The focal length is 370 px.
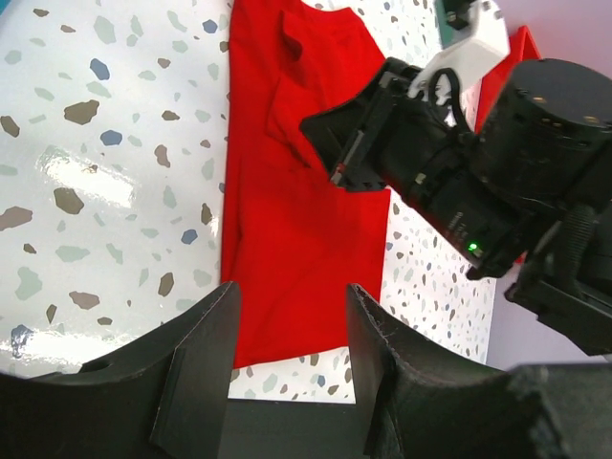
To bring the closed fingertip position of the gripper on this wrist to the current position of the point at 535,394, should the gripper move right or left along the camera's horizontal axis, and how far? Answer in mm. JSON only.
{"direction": "right", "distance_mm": 28}

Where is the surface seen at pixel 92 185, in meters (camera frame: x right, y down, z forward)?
(-0.165, -0.036, 0.277)

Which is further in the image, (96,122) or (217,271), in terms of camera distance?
(217,271)

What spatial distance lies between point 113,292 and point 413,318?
44.3cm

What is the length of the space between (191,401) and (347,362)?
41.6cm

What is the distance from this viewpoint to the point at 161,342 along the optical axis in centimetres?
8.9

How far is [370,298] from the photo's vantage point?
0.13 m

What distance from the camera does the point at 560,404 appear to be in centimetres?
3.2

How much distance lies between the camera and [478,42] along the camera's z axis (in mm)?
221

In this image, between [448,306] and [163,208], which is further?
[448,306]

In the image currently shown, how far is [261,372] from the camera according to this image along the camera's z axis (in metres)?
0.38

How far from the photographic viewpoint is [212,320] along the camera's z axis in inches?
4.19

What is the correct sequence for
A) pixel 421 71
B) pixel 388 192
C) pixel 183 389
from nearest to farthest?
pixel 183 389 < pixel 421 71 < pixel 388 192

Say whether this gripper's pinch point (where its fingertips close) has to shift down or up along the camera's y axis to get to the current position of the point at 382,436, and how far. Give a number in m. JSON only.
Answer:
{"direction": "down", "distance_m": 0.020}

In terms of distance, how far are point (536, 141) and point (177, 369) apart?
0.577 ft

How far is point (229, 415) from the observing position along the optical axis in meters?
0.35

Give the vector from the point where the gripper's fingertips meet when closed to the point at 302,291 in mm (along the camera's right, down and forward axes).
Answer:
(-2, 40, 262)

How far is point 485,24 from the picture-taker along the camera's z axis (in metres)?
0.22

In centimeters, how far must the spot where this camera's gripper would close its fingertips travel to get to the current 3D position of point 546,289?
14.5

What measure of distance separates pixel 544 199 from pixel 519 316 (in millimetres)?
726

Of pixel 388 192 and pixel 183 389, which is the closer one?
pixel 183 389

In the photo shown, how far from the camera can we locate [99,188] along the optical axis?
11.03 inches

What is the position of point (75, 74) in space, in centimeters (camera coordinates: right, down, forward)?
(-17.3, -11.6, 26.9)

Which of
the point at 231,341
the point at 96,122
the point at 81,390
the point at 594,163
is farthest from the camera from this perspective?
the point at 96,122

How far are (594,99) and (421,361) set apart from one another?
0.17m

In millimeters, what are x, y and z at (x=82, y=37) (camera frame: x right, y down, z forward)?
(-169, -144, 272)

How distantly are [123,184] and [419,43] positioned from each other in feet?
1.70
